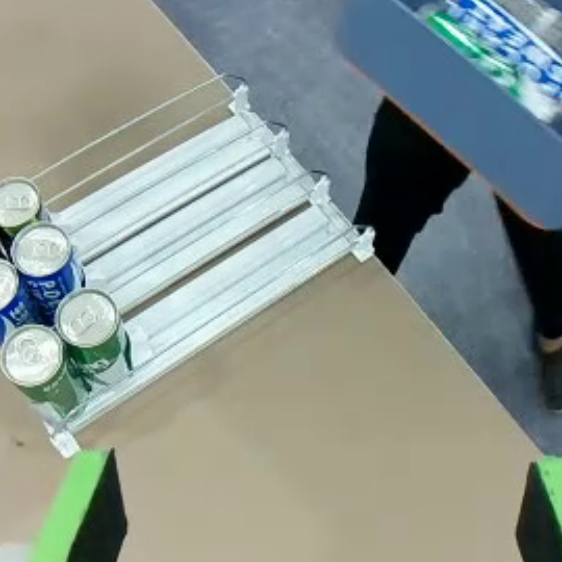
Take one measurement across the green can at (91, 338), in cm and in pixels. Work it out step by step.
Actual size ≈ 4.7 cm
Edge pixels: (67, 348), (121, 326)
Apparent size = √((121 - 67)² + (348 - 326)²) = 58 px
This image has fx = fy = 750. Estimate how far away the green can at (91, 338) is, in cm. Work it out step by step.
Distance = focal length · actual size / apparent size = 750 · 4.7 / 58 = 60.8 cm
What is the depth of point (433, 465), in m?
0.700
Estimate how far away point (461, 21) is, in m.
0.645
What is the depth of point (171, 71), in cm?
87.3
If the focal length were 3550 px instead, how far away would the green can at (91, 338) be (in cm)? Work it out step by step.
Distance = focal length · actual size / apparent size = 3550 · 4.7 / 58 = 287.7 cm
